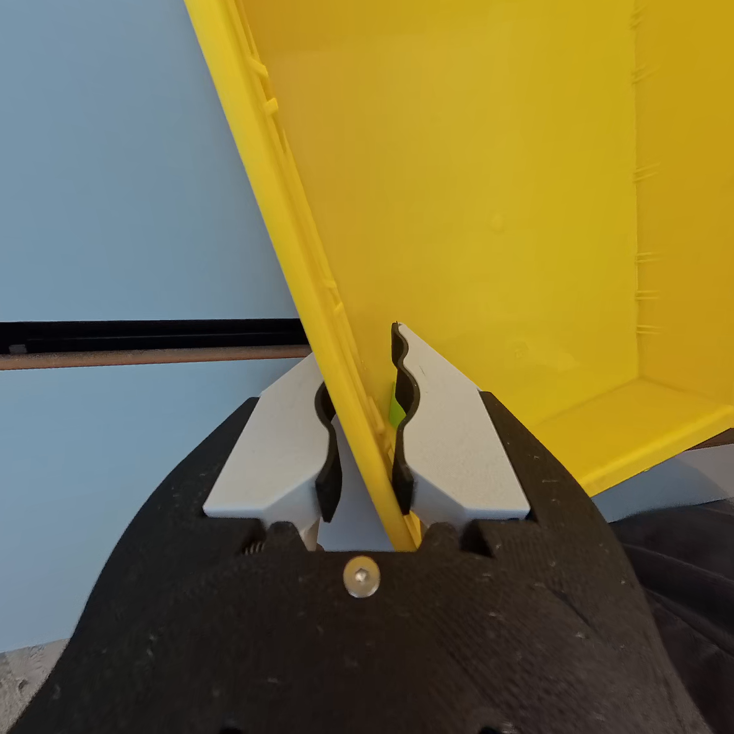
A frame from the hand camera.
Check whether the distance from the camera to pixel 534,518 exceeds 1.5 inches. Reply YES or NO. YES
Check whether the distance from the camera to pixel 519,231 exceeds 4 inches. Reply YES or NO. YES
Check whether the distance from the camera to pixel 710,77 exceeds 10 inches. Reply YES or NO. NO
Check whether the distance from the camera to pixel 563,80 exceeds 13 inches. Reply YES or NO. NO
